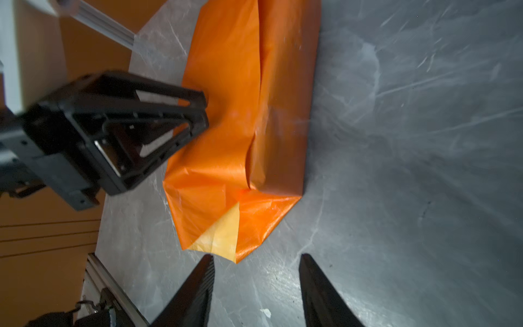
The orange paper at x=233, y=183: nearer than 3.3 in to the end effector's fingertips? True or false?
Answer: True
